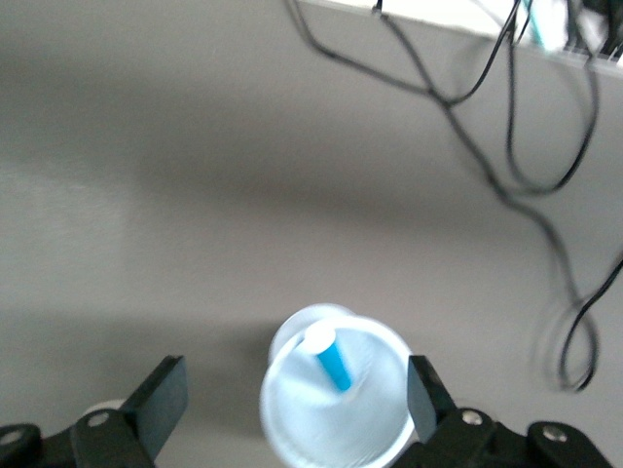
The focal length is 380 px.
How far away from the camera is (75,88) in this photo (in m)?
0.298

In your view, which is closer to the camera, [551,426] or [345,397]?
[551,426]

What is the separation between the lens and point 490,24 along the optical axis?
1.204 feet

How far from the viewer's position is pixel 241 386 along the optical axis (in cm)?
29.7

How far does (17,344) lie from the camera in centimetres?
27.5

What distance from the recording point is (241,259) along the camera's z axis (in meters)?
0.306

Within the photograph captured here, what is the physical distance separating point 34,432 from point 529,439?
0.424ft

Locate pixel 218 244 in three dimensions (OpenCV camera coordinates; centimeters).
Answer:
(-7.7, 0.7, 30.4)

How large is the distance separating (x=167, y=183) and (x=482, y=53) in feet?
1.039

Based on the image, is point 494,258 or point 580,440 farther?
point 494,258

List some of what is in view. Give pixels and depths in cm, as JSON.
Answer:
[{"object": "pale blue cup", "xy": [336, 401], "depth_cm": 28.0}, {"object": "blue marker", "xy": [330, 357], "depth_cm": 20.3}]

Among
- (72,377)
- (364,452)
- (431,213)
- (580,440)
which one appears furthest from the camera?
(431,213)

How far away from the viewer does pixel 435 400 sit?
11.5cm

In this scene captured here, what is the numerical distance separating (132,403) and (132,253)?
0.200m

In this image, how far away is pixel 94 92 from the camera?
0.986ft

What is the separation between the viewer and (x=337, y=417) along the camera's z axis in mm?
265

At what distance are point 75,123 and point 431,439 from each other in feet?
1.081

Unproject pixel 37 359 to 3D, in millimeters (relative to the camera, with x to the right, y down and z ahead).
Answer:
(-205, 92, 276)
